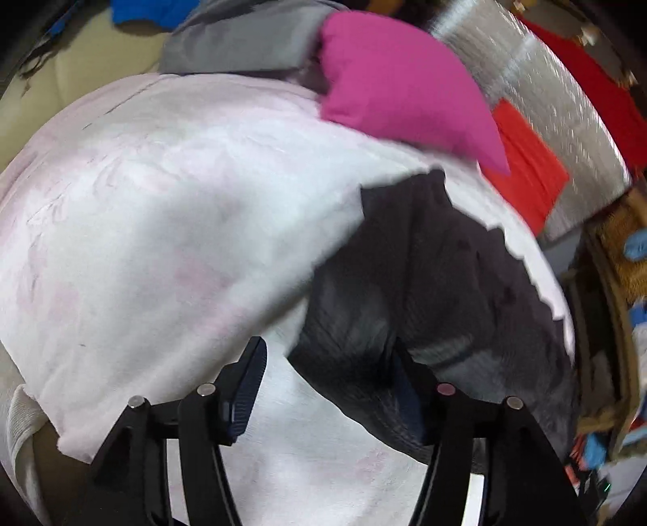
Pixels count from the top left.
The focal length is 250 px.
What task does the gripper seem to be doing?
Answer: It seems to be handling or arranging a piece of dark cloth.
At what distance from the camera does the surface at x=365, y=389 appear (inches)? Roughly is fine. Digits only.
Answer: 5
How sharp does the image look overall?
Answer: Somewhat soft and blurry
How far away from the viewer does the surface at x=218, y=110 sit (inches)? Roughly is fine. Digits only.
Answer: 9
Estimate how far from the lens the pink pillow at x=400, y=81 is. Measure in inches. Roughly is fine. Digits only.
Answer: 10
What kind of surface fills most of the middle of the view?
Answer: It is a white fabric surface with faint pinkish patches.
